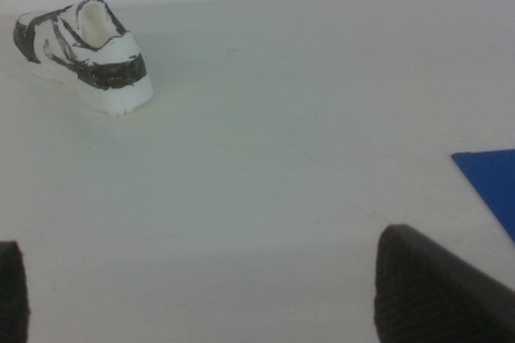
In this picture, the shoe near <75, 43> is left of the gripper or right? Left!
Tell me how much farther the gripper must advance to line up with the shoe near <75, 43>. About 32.7cm.
